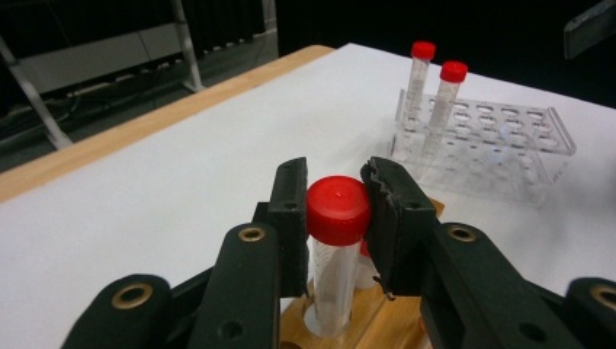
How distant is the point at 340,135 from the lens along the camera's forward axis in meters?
0.418

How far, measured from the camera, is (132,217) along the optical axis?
31.2cm

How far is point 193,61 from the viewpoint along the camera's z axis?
178.7cm

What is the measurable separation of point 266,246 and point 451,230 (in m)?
0.041

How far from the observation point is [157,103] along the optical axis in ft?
5.914

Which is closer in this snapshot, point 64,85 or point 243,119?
point 243,119

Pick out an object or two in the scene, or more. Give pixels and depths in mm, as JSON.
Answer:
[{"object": "red-capped tube", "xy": [336, 240], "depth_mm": 84}]

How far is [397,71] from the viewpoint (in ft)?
1.885

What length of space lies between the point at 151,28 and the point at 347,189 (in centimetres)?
187.6

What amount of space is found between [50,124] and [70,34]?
525 mm

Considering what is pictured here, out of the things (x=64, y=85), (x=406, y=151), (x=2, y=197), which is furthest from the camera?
(x=64, y=85)

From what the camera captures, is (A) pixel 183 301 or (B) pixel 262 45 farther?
(B) pixel 262 45

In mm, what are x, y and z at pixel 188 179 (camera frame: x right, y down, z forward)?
(-135, 5, 354)

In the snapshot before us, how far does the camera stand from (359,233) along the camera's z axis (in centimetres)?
8.4

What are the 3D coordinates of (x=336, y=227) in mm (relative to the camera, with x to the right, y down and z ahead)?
(7, 13, 81)

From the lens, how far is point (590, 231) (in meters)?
0.290

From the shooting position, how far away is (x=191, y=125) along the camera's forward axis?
0.444 metres

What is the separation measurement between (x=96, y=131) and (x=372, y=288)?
72.62 inches
